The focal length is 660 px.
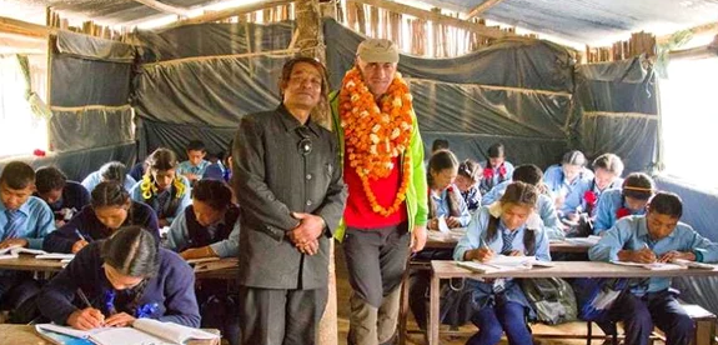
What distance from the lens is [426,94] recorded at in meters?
9.40

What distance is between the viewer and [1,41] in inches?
261

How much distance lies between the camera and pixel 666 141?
7.01 m

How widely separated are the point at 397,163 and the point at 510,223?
3.43 feet

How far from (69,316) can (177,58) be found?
7509 millimetres

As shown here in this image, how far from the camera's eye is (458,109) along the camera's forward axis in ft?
31.0

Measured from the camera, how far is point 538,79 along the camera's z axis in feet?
31.0

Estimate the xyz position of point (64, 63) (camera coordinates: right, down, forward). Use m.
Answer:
(-3.45, -1.28, 7.62)

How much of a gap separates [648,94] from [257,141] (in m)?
5.45

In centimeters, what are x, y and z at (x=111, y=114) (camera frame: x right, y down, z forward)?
(-345, -81, 912)

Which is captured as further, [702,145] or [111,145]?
[111,145]

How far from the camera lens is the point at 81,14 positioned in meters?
8.02

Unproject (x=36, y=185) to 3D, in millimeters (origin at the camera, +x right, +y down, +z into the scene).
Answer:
(-2455, 100, 4974)

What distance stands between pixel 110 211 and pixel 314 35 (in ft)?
5.09

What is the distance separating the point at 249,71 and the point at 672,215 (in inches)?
260

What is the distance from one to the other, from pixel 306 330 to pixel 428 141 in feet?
21.6

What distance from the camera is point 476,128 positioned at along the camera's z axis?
31.3 feet

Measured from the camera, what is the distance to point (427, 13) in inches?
374

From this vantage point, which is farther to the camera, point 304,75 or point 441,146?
point 441,146

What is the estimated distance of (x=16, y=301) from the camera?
163 inches

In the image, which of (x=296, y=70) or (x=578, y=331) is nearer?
(x=296, y=70)

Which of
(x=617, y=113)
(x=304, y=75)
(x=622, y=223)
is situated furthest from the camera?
(x=617, y=113)

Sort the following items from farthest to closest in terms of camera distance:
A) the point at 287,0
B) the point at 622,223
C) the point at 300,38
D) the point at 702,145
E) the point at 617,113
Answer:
1. the point at 287,0
2. the point at 617,113
3. the point at 702,145
4. the point at 622,223
5. the point at 300,38
